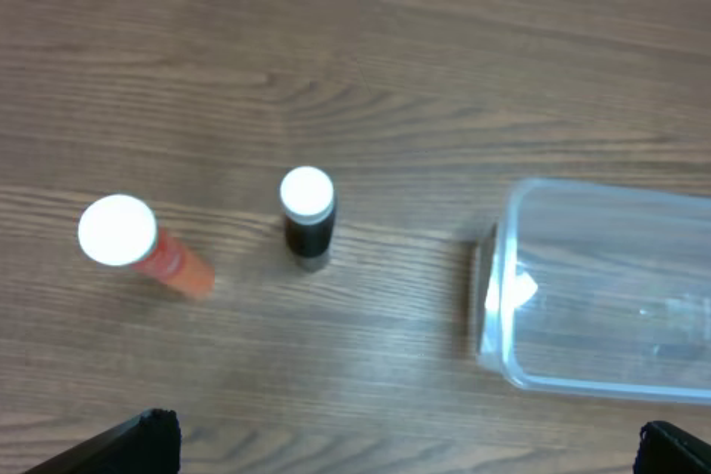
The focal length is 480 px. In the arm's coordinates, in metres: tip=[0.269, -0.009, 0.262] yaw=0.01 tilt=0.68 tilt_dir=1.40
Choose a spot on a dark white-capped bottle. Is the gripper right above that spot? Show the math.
Dark white-capped bottle: pixel (307, 191)
Spot straight below the gripper: (349, 390)
Error right in the picture ~ -0.032 m
Error up in the picture ~ 0.110 m
Picture right, in the arm's axes = (cos(yaw), sin(yaw)) = (cos(0.01), sin(0.01)) = (1.000, 0.010)
Picture up, in the arm's axes = (-sin(yaw), cos(yaw)) = (-0.010, 1.000)
Move = error right * picture right + error up * picture up = -0.032 * (1.000, 0.010) + 0.110 * (-0.010, 1.000) = (-0.033, 0.110) m
Target = tip + move = (0.269, -0.009) + (-0.033, 0.110) = (0.236, 0.101) m
Distance to move = sqrt((-0.033)**2 + 0.110**2) = 0.115 m
Lined up (within 0.02 m)? 0.115 >= 0.02, so no
